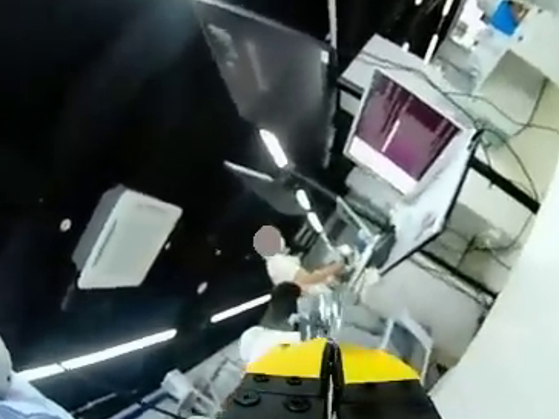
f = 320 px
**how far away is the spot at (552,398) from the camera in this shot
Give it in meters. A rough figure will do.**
0.16 meters

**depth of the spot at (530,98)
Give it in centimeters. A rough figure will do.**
240 centimeters

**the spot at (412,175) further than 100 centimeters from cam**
no

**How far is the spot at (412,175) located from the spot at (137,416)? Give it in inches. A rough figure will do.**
211 inches

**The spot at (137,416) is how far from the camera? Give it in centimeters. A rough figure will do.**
400 centimeters

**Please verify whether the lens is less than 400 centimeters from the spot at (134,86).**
yes

